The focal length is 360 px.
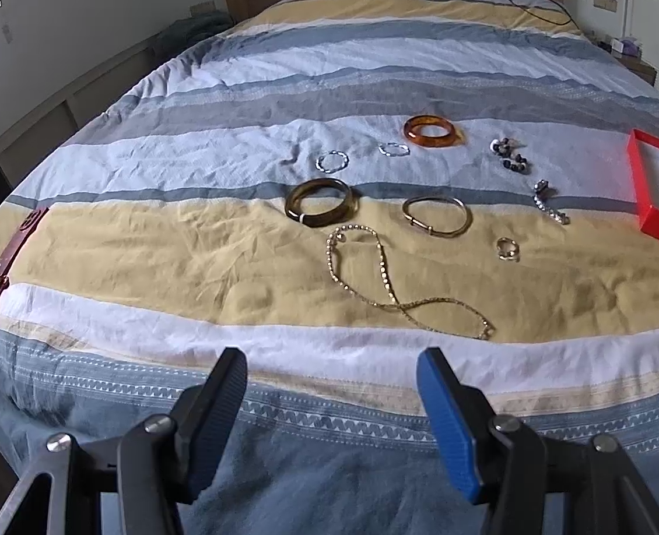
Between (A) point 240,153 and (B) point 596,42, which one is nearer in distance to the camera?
(A) point 240,153

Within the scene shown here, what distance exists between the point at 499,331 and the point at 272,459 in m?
0.190

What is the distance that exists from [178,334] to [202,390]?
227 mm

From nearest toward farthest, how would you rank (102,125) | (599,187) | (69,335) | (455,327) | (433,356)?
(433,356), (455,327), (69,335), (599,187), (102,125)

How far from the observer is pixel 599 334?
9.29 inches

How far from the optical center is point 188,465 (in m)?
0.065

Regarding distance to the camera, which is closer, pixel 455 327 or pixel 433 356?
pixel 433 356

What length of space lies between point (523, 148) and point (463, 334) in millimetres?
313

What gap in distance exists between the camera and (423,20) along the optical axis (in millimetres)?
1078

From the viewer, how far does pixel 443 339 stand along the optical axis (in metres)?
0.253

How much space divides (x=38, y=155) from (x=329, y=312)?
1.511m

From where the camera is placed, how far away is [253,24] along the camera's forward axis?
1260mm

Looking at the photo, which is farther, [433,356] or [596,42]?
[596,42]

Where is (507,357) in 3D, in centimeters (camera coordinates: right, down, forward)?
(13.0, 6.7, 23.4)

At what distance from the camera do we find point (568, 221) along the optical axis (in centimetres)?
32.4

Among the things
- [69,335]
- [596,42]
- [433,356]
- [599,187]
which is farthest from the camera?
[596,42]

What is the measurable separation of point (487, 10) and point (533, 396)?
1547mm

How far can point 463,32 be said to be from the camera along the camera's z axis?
93.3 centimetres

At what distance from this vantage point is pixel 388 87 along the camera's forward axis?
0.582m

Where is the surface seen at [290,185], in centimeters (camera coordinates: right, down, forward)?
(-4.6, -9.7, 41.5)

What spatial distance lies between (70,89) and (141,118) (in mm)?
967

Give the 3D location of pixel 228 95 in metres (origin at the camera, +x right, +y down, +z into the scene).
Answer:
(-0.223, -0.377, 0.699)

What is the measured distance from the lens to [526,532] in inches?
1.65
